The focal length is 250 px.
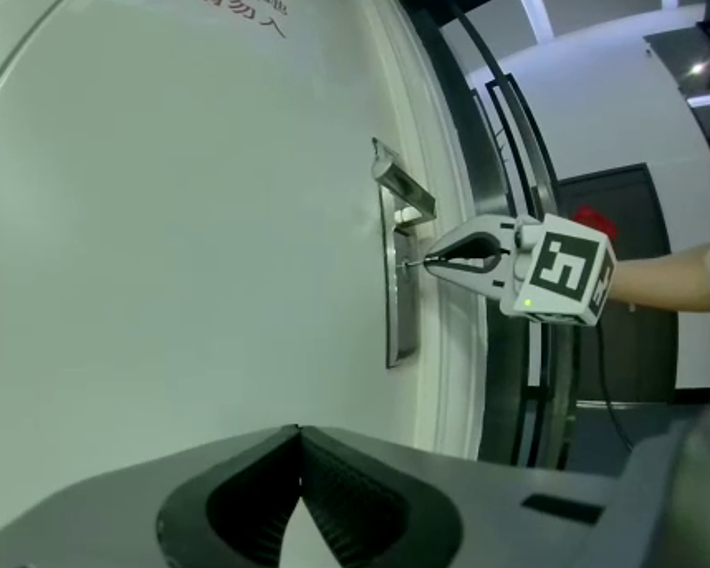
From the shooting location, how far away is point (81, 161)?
0.100 metres

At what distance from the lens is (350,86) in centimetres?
35.3

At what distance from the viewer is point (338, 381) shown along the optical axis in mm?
250

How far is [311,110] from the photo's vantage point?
0.278m

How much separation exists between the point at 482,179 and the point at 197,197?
0.713 meters

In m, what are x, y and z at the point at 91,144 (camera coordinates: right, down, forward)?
(-0.180, -0.107, 0.105)

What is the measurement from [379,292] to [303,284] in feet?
0.391

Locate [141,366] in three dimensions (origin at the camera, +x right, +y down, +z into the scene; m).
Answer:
(-0.138, 0.055, 0.121)

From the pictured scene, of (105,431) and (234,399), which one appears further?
(234,399)

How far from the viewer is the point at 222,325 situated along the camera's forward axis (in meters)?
0.169

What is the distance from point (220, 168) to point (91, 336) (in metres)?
0.165

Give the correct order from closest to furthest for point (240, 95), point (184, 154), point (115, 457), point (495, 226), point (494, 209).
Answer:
1. point (115, 457)
2. point (184, 154)
3. point (240, 95)
4. point (495, 226)
5. point (494, 209)

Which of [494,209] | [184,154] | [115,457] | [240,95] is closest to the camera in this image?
[115,457]

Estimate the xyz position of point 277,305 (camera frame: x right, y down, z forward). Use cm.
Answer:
(-6.7, 1.9, 20.8)

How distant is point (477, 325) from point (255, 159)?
432 mm

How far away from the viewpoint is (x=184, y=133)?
160 millimetres

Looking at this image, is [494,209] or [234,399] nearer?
[234,399]

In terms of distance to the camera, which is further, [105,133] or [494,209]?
[494,209]

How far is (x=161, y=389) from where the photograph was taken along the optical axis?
128 millimetres

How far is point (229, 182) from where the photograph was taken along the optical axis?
0.187 metres

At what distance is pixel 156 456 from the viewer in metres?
0.115

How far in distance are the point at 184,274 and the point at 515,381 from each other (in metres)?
0.684

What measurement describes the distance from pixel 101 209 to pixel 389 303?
0.315 meters
